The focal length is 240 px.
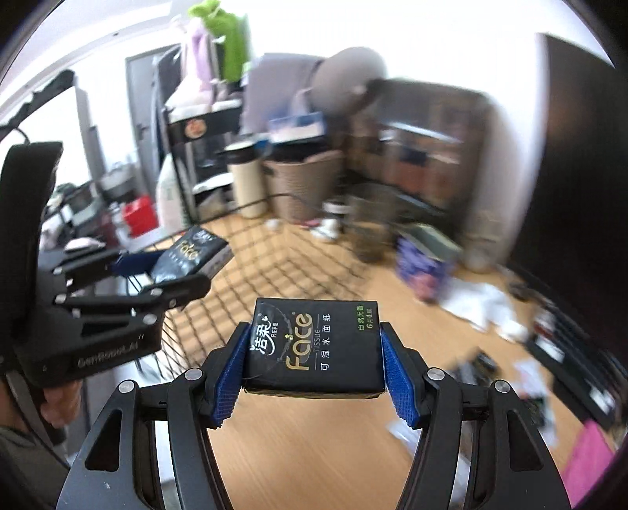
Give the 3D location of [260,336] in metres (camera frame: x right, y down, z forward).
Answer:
(-0.024, 0.033, 0.104)

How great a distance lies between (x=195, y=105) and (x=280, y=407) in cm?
61.7

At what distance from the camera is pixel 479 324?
284 mm

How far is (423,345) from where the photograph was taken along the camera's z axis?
0.285 m

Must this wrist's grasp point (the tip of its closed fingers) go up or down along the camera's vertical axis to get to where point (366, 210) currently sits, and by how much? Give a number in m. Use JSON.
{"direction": "up", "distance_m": 0.116}

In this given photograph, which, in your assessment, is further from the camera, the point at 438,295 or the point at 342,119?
the point at 342,119

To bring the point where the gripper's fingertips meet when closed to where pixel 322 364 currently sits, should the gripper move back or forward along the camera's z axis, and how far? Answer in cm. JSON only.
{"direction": "back", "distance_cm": 3.3}

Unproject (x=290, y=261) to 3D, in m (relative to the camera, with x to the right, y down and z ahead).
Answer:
(-0.041, -0.004, 0.429)

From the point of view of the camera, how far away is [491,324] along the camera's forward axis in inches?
11.61

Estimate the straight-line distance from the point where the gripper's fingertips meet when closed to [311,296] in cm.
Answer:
23.5

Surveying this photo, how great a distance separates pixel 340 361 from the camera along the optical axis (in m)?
0.097

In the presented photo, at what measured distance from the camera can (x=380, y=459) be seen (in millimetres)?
178

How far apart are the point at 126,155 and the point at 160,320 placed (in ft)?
10.289

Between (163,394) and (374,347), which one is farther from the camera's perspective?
(374,347)

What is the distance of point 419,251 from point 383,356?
250 millimetres

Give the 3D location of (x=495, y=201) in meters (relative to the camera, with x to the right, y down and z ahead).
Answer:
(0.344, -0.117, 0.352)

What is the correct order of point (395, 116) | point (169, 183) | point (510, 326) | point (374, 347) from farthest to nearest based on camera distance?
point (169, 183) > point (395, 116) > point (510, 326) > point (374, 347)

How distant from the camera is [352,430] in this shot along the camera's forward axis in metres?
0.208

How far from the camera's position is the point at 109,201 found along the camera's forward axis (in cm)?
194.6

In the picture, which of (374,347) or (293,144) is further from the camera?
(293,144)

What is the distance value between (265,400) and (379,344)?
19.7 cm

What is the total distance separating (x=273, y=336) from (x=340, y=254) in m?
0.350

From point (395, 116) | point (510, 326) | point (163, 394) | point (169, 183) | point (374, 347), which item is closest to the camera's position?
point (163, 394)

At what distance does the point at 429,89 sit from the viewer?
0.311m

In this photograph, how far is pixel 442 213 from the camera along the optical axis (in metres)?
0.334

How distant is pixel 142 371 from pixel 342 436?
0.882ft

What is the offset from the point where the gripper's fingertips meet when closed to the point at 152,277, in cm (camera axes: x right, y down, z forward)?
(-13.1, -2.5, 3.5)
